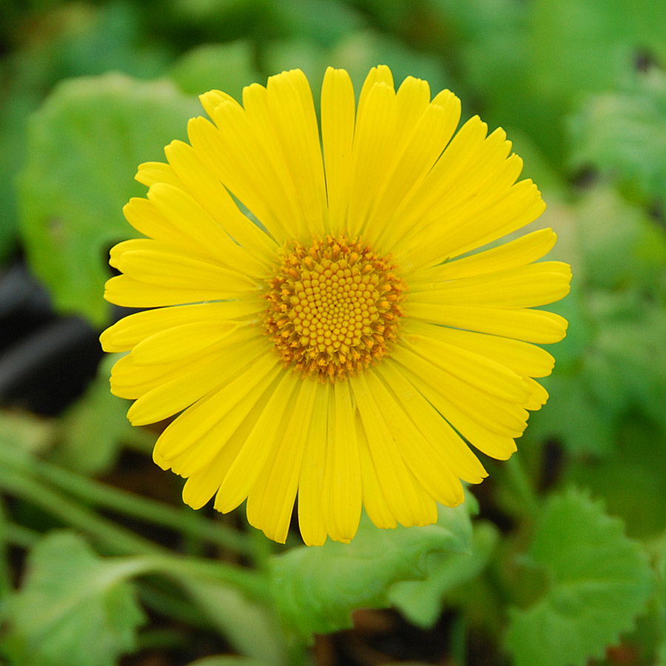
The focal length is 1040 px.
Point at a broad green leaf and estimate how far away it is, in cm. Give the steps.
Pixel: (90, 178)
Edge pixels: (55, 305), (126, 78)
Size in pixels = sqrt((126 - 55)**2 + (305 - 78)**2) = 238 px
Real size ~ 3.4 cm
Depth = focal length * real size / size in pixels = 1040 * 3.4 / 238 = 14.9 cm
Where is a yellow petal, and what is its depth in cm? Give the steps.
Pixel: (314, 472)
Edge pixels: (308, 545), (322, 385)
Size in pixels = sqrt((322 - 308)**2 + (545 - 385)**2) = 161 px
Real size ~ 1.7 cm
Depth = focal length * real size / size in pixels = 1040 * 1.7 / 161 = 11.0 cm
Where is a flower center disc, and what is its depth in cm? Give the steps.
Pixel: (334, 308)
Edge pixels: (303, 376), (363, 244)
Size in pixels = sqrt((363 - 303)**2 + (376 - 244)**2) = 145 px
Real size ~ 1.7 cm
Depth = focal length * real size / size in pixels = 1040 * 1.7 / 145 = 12.2 cm
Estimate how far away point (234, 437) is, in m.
0.114
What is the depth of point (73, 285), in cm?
15.6
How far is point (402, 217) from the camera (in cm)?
11.7
